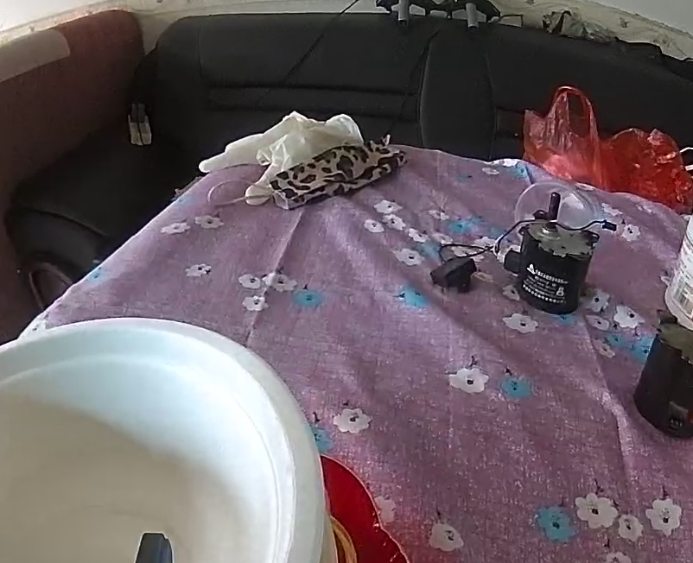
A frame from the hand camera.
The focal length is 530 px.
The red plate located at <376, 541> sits 19.6 centimetres from the camera.
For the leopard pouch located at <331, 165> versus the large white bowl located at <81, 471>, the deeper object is the leopard pouch.
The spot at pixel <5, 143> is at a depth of 114.0 centimetres.
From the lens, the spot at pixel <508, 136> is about 133.3 centimetres away.
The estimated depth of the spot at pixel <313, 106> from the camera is 144.6 centimetres.
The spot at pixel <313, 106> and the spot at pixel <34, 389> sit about 139.9 centimetres from each other.
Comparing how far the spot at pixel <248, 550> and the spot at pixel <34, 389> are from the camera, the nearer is the spot at pixel <248, 550>.
